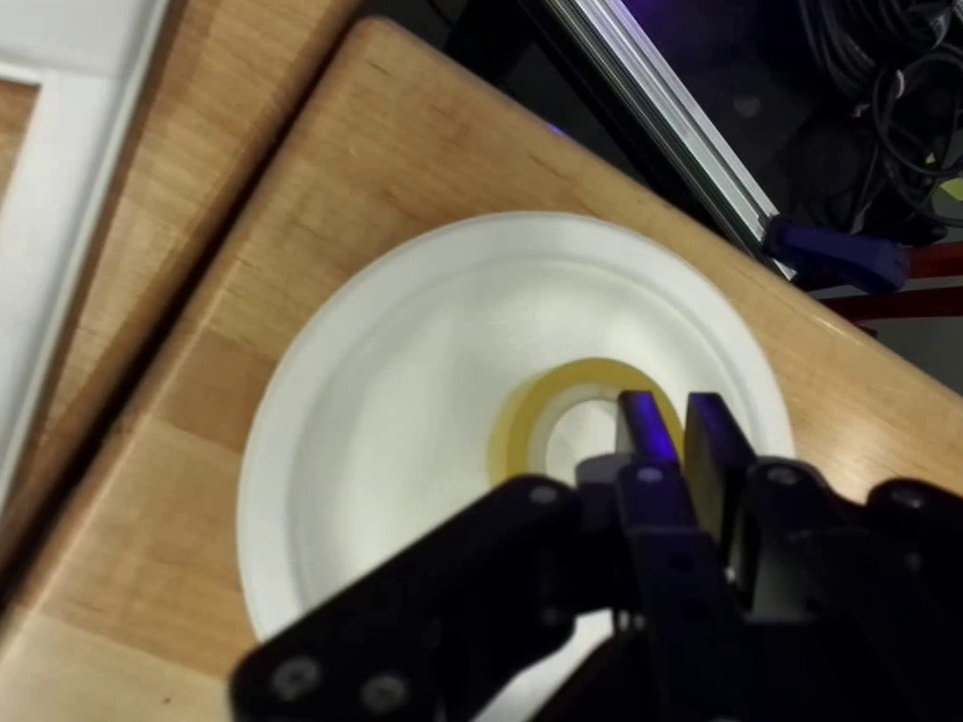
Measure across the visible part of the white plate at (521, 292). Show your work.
Physical size ≈ 13.5 cm
Edges: (242, 471), (727, 303)
Size in the image = √((727 - 242)² + (471 - 303)²) = 513 px
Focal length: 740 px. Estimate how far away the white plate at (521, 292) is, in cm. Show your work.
Distance from the camera = focal length · physical size / size in the image = 740 · 13.5 / 513 = 19.5 cm
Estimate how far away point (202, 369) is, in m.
0.189
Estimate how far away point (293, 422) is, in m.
0.175
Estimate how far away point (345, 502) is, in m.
0.187
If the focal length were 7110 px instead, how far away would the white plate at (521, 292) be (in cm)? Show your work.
Distance from the camera = focal length · physical size / size in the image = 7110 · 13.5 / 513 = 187.1 cm
